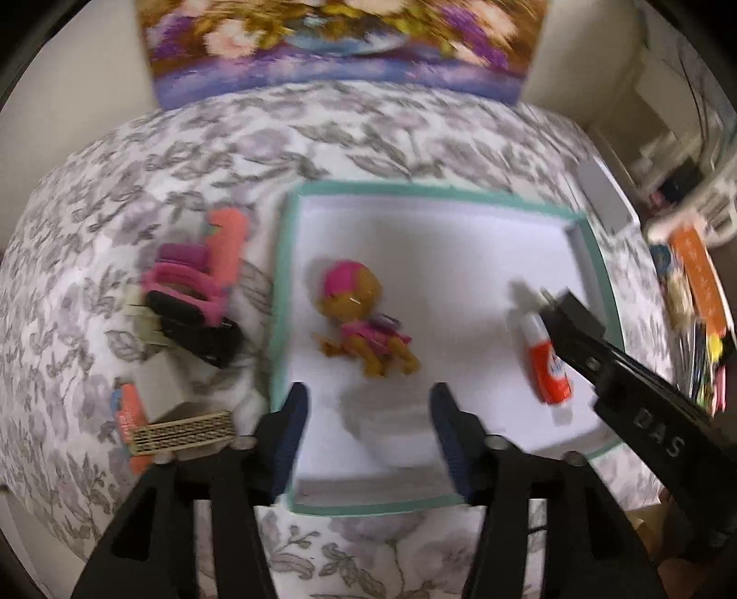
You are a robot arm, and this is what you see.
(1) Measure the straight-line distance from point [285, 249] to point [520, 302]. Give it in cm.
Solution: ~18.8 centimeters
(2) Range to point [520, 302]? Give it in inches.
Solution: ~8.3 inches
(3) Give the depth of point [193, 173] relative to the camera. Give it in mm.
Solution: ~227 millimeters
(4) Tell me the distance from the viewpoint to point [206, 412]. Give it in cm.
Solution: ~17.3 centimeters
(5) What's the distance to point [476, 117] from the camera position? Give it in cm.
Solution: ~29.0 centimeters
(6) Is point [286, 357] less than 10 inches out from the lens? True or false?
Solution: true
